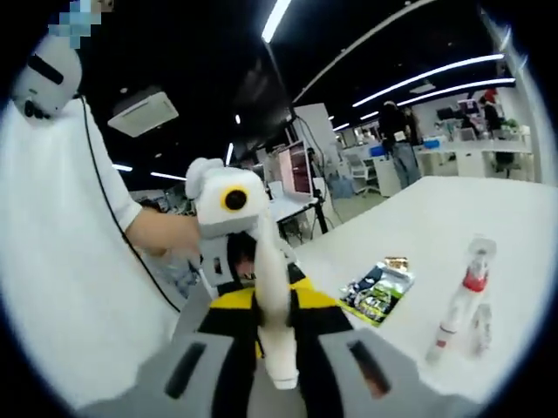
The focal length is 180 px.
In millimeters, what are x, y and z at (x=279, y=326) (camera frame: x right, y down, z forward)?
(1, 69, 90)

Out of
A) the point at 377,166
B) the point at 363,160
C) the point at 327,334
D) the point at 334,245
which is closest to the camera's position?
the point at 327,334

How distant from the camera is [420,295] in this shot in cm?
24.2

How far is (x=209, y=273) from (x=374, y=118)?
5790mm

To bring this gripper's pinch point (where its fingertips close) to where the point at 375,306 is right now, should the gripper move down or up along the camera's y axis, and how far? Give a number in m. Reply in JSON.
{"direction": "down", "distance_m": 0.135}

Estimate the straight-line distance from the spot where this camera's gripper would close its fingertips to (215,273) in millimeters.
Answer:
70

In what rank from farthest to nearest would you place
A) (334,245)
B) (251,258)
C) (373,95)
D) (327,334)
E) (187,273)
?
(373,95)
(187,273)
(334,245)
(251,258)
(327,334)

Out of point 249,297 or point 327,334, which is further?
point 249,297

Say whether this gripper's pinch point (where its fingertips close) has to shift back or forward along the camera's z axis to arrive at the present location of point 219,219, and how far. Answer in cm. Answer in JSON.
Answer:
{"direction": "forward", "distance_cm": 4.3}

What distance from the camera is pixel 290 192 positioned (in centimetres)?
89.7

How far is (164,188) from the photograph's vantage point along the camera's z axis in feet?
15.800

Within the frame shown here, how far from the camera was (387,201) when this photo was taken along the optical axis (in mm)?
771

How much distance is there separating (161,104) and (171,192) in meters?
3.407

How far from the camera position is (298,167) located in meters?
0.758

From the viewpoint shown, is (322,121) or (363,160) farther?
(322,121)

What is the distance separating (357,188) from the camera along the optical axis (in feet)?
11.462

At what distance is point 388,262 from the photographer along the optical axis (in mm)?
386

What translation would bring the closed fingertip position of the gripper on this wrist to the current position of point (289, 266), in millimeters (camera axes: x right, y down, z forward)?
(0, -1, 36)

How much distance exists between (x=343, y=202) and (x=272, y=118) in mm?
3095

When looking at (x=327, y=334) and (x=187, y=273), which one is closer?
(x=327, y=334)

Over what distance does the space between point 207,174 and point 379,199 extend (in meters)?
3.208

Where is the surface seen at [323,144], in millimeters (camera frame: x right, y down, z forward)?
(1247, -1714, 4580)

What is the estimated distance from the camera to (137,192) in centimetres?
440.2

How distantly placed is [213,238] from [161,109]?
286.6 centimetres

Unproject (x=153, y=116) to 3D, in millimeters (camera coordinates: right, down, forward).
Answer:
(-1891, -1410, 2068)

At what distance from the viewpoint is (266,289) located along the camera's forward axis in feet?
0.293

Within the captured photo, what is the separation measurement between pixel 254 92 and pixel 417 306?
91.4cm
